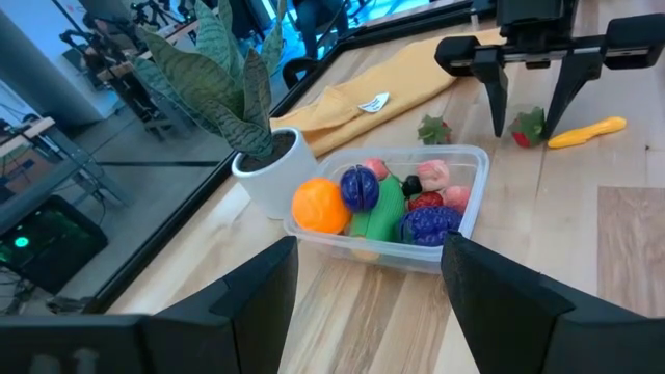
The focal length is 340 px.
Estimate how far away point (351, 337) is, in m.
0.270
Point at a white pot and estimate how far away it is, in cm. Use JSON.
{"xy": [271, 183], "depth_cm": 38.1}
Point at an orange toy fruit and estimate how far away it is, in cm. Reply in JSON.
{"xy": [322, 214], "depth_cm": 29.6}
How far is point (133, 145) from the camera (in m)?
4.158
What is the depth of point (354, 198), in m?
0.280
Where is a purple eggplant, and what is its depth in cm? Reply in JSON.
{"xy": [358, 185], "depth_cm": 27.9}
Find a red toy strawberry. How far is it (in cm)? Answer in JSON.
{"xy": [434, 131], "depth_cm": 38.8}
